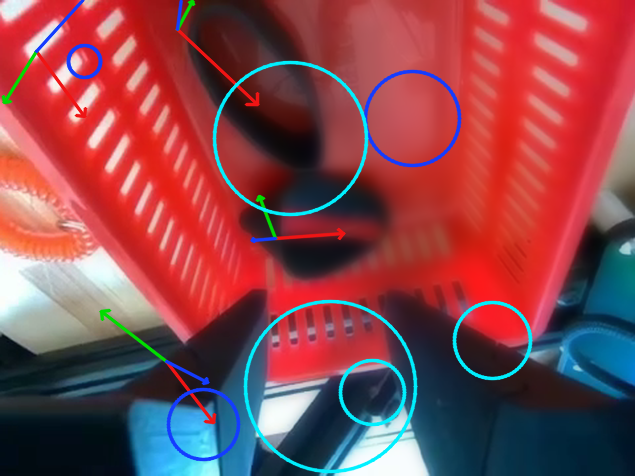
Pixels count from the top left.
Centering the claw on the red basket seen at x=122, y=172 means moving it 2.0 inches to the left and 1.3 inches up.
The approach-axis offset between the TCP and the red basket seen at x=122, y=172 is 0.3 inches.
